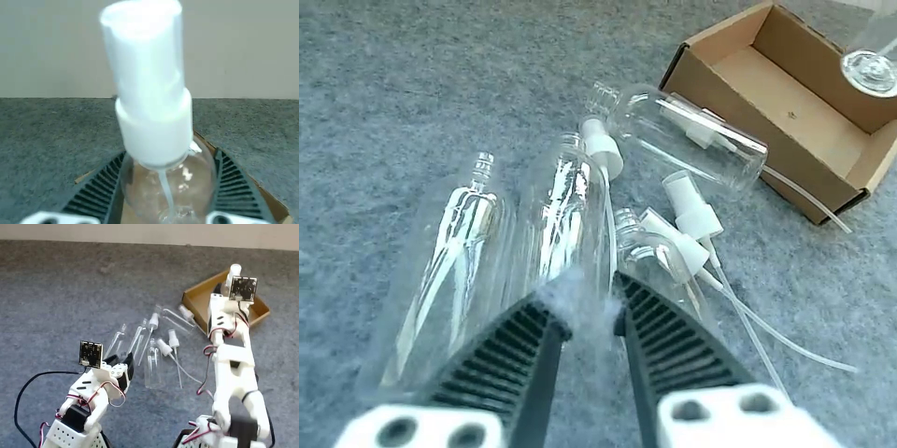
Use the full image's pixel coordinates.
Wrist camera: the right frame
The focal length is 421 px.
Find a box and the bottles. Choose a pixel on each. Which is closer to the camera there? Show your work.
Box: pixel (738, 71), depth ≈ 36.6 cm
Bottles: pixel (563, 209), depth ≈ 18.9 cm
Compare the depths: 18.9 < 36.6
Answer: bottles
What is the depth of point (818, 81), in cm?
37.8
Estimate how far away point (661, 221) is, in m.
0.23
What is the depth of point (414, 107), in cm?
23.9
